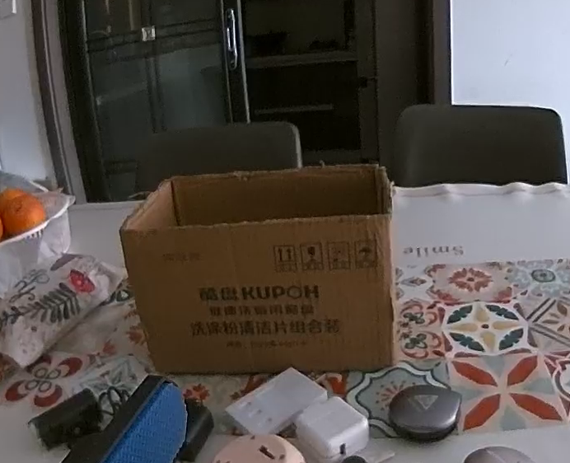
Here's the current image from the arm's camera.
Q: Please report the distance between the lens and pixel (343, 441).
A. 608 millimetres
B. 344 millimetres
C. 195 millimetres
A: B. 344 millimetres
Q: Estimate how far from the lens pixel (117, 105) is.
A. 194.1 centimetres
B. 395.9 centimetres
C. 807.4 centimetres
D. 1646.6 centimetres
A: A. 194.1 centimetres
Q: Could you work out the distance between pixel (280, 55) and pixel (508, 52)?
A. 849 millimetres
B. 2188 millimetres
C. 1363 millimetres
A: B. 2188 millimetres
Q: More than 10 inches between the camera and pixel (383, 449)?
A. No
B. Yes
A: B. Yes
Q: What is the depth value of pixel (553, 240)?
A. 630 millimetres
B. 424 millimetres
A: A. 630 millimetres
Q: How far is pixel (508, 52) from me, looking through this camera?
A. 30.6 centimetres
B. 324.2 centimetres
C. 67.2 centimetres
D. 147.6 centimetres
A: D. 147.6 centimetres
